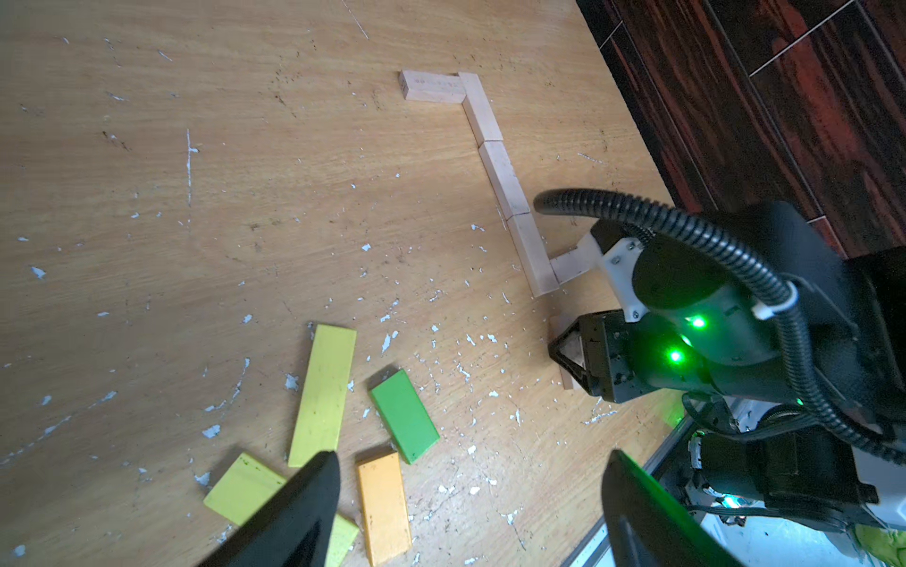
1. How far does the orange plank at (384, 507) sit from the gripper fingertips?
A) 34.9 cm
B) 8.0 cm
C) 16.7 cm
C)
2. How far does the green plank at (404, 418) sit from the gripper fingertips?
A) 16.0 cm
B) 24.4 cm
A)
3. How far does the yellow plank at (322, 392) sit from the gripper fingertips?
A) 33.1 cm
B) 16.4 cm
B)
